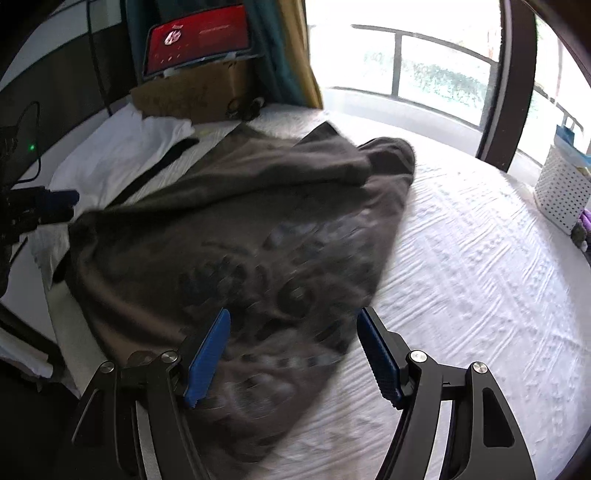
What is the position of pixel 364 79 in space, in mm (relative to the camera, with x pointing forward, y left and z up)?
(1372, -577, 1405)

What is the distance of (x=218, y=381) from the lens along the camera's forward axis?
0.390 feet

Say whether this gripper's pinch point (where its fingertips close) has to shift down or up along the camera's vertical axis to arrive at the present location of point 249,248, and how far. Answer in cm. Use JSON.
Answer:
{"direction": "up", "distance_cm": 4.0}

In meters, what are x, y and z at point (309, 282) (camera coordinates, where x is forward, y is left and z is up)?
(0.146, -0.011, -0.019)

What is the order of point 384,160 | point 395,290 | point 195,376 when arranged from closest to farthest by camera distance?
point 195,376 < point 395,290 < point 384,160

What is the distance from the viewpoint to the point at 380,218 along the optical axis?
177 mm

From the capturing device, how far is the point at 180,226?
0.18 meters

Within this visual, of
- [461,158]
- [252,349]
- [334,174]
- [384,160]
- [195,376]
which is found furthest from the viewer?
[461,158]

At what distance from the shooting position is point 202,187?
0.585ft

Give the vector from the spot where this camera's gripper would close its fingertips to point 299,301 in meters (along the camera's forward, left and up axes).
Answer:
(0.010, -0.003, 0.007)

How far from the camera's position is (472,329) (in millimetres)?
126

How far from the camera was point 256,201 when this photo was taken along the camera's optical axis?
18.6cm

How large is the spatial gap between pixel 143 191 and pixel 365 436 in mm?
355

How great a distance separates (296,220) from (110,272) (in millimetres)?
167

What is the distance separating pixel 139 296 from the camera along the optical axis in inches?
5.60

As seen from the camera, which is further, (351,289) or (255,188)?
(255,188)

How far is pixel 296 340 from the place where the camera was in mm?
131

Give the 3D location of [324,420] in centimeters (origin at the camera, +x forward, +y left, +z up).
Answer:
(10.4, -1.8, -9.5)

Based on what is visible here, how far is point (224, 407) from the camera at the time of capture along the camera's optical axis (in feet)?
0.35

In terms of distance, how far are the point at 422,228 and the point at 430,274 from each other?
5.4 centimetres

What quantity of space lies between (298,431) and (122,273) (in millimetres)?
174

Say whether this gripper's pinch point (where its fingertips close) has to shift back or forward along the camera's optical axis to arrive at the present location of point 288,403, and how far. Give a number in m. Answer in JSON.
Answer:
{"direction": "back", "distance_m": 0.019}

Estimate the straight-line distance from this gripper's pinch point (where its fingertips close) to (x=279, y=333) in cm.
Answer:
1.5

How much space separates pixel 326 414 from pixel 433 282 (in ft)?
0.41

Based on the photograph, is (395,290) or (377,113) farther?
(377,113)

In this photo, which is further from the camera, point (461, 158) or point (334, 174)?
point (461, 158)

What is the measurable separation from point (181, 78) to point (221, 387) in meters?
0.51
